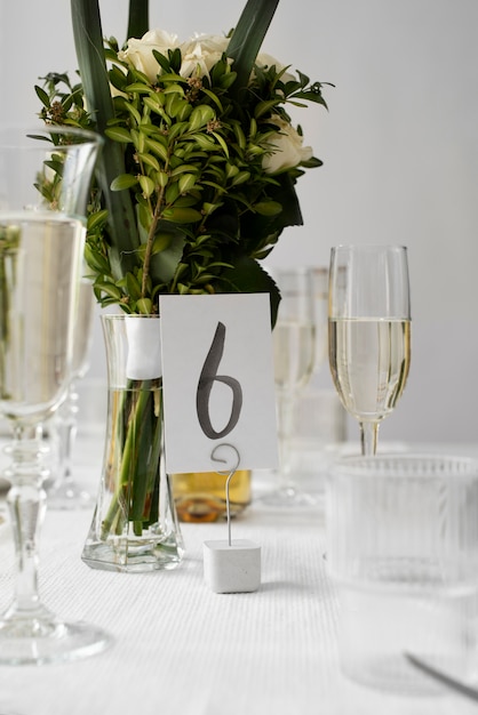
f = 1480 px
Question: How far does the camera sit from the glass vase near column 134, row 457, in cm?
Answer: Estimated at 118.6 cm.

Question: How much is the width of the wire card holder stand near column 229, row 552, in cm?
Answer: Around 4.1 cm across.

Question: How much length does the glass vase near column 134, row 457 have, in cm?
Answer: It comes to about 20.5 cm.

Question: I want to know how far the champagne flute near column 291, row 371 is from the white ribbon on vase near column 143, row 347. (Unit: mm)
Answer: 441 mm

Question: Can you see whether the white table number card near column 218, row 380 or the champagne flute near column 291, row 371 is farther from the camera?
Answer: Farther: the champagne flute

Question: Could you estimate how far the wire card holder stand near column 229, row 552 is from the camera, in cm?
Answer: That's 111.8 cm.

